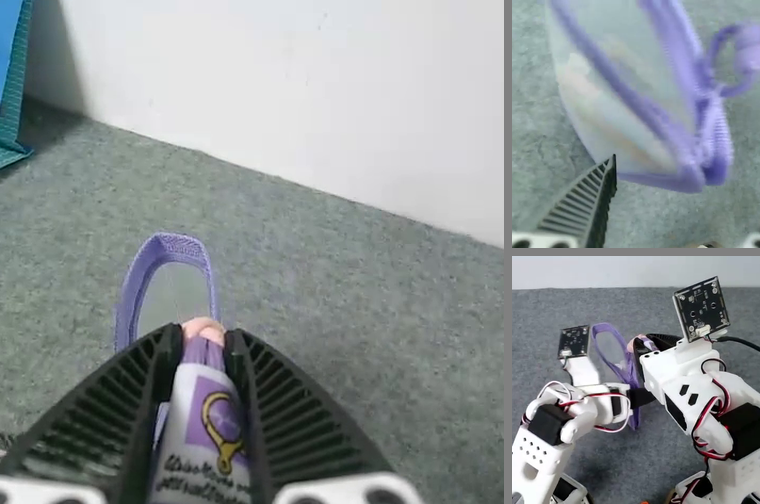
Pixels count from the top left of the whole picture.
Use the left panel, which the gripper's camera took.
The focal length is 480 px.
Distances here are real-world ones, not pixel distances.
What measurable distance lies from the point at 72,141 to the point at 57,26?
0.134 metres

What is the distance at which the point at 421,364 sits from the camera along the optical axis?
0.414 metres

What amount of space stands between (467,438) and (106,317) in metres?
0.320

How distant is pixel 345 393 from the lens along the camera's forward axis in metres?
0.398

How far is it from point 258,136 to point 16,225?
0.282m

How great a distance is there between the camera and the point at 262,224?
0.518m

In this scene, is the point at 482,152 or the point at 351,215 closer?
the point at 482,152

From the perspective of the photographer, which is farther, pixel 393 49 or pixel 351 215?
pixel 351 215

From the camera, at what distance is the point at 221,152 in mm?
583

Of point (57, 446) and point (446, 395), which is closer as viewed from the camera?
point (57, 446)

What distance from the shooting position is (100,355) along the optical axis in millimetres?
418

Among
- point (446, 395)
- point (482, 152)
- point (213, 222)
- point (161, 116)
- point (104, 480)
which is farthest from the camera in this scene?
point (161, 116)

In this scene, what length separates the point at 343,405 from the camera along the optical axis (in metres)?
0.391

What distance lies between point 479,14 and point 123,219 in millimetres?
376

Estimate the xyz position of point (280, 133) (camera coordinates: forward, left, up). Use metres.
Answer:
(0.527, -0.031, 0.129)

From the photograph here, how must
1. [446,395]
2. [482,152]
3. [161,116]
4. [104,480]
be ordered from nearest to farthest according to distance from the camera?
[104,480], [446,395], [482,152], [161,116]

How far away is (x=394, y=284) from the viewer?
1.537ft

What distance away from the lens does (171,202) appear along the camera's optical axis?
53.9cm

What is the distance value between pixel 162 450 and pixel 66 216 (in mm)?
473

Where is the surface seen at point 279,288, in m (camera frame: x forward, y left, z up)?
(0.465, -0.027, -0.035)

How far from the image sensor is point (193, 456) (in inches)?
3.72

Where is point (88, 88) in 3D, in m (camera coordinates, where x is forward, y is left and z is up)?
(0.606, 0.208, 0.208)

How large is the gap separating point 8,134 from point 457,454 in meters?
0.554
